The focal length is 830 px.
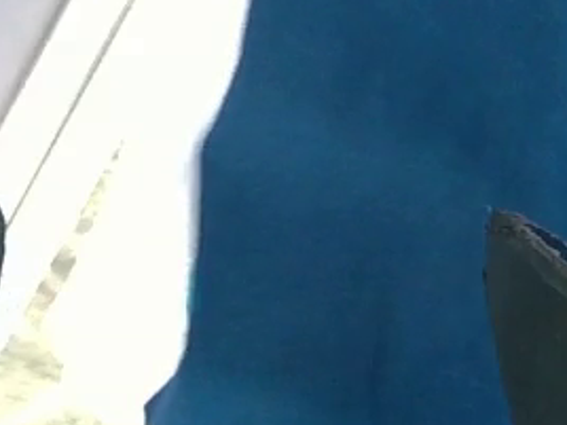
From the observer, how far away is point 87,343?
26.8 cm

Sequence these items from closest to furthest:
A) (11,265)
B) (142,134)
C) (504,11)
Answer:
(504,11) → (142,134) → (11,265)

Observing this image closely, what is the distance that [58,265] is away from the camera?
10.58 inches

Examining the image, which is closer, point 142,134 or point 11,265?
point 142,134

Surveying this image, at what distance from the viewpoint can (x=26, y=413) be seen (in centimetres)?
28.8

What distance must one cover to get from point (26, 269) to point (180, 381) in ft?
0.266

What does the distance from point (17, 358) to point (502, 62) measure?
0.615 ft

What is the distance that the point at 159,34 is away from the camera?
0.267 metres

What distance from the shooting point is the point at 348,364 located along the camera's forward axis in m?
0.219

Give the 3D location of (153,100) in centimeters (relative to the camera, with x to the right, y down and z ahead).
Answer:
(-4.2, -3.6, 26.3)

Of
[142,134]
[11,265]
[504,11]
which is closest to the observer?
[504,11]

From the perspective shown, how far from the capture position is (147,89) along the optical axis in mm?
266

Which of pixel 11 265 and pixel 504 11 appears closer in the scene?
pixel 504 11

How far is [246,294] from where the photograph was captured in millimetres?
223

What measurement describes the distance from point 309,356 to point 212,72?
0.093 meters

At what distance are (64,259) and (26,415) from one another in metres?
0.060

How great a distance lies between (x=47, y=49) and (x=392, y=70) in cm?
13.6

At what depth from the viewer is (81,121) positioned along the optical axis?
281 mm

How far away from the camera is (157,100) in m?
0.263

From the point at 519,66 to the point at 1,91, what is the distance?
17.2cm

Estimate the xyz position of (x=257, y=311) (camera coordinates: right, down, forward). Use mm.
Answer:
(-7, 26, 222)

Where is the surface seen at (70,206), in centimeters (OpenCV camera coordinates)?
(-7.1, -0.3, 27.7)
